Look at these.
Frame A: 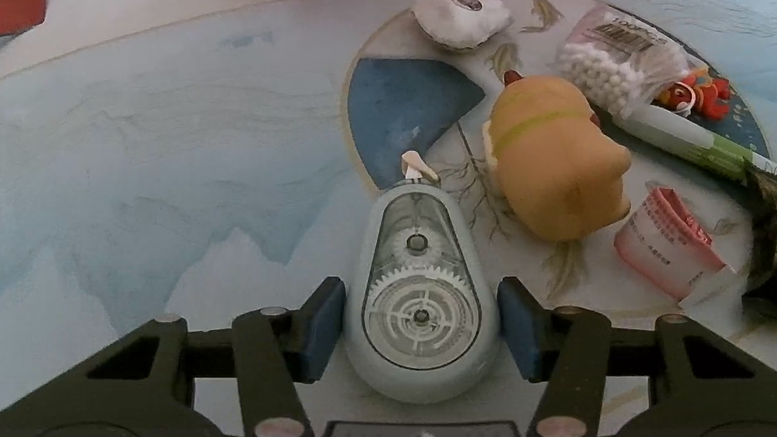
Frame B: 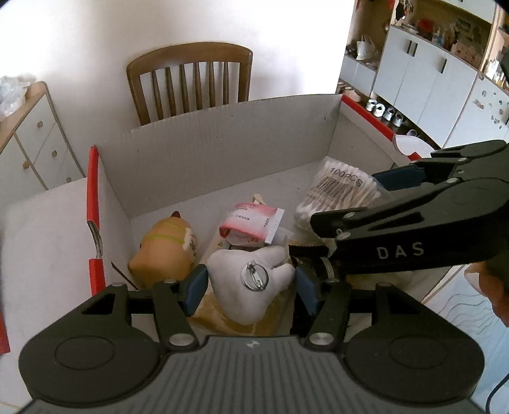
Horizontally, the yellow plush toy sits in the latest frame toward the left.
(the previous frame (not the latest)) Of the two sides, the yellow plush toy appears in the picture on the right.
